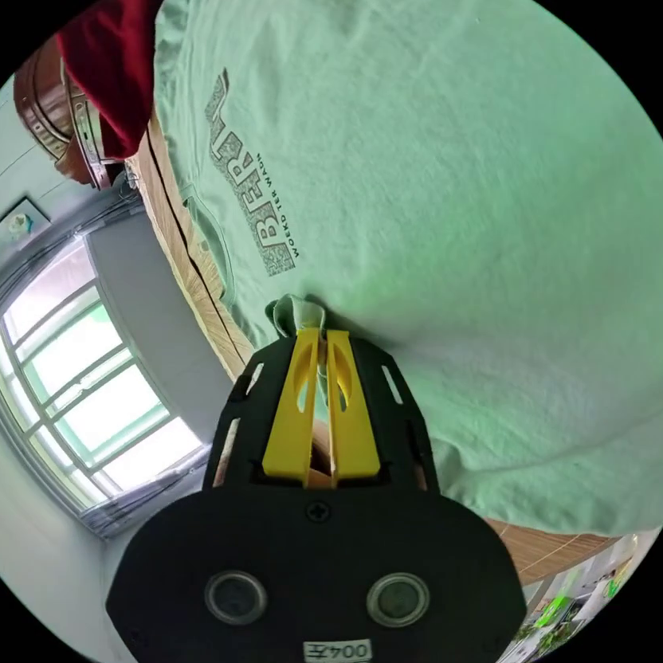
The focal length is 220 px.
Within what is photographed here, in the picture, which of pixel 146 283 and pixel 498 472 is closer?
pixel 498 472

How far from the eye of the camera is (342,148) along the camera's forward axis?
0.104 meters

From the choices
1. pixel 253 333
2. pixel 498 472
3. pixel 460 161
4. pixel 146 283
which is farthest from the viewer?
pixel 146 283

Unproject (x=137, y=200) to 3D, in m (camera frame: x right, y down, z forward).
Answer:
(-1.894, -1.327, 1.461)

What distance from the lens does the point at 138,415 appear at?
1758 mm

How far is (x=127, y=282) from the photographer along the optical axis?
160.0cm

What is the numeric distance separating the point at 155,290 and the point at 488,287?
2.506 metres

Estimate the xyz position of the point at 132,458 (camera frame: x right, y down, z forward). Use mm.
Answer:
(-2201, 1421, 1623)

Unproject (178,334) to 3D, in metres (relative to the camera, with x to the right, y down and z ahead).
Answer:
(-1.546, 0.022, 1.943)

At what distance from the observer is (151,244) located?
1707 millimetres

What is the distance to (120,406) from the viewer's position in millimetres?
1657

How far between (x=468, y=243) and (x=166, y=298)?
97.20 inches

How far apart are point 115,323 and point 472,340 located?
2632 mm

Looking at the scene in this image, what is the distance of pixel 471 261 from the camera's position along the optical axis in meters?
0.093

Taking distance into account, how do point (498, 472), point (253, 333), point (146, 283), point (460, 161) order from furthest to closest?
point (146, 283) > point (253, 333) > point (498, 472) > point (460, 161)

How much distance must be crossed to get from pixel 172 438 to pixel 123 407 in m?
0.663

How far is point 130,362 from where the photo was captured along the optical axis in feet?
5.625

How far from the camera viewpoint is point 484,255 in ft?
0.286

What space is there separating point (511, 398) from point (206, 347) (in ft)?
8.056

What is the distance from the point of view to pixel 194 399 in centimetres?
204.5

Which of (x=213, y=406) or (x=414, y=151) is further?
(x=213, y=406)

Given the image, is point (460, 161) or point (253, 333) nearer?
point (460, 161)

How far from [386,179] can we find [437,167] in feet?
0.093
